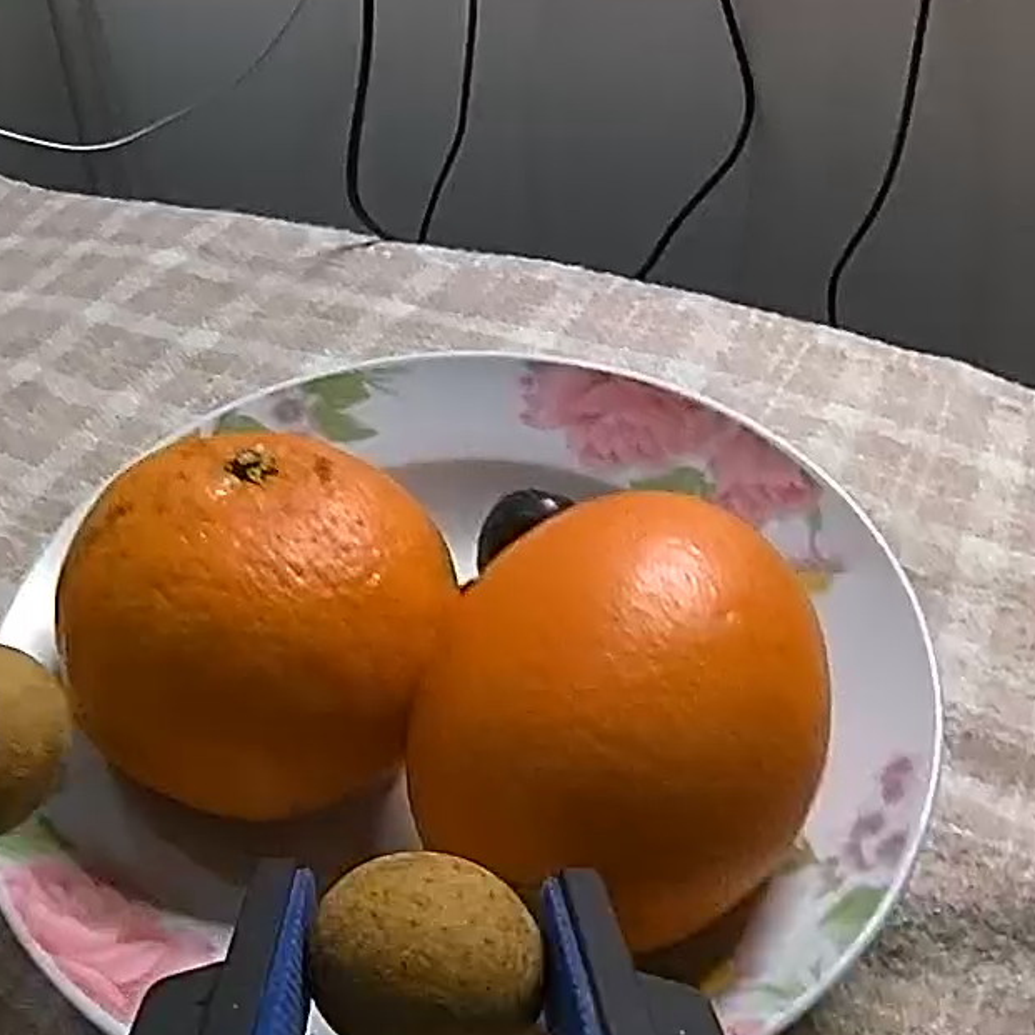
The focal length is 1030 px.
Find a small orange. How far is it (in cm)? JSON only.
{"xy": [254, 595], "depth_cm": 15.6}
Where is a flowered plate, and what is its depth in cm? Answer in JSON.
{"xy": [124, 889], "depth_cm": 16.7}
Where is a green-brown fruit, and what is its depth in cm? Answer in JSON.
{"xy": [429, 964], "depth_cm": 10.4}
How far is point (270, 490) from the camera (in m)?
0.17
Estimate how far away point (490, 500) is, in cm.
23.5
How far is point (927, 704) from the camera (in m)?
0.16
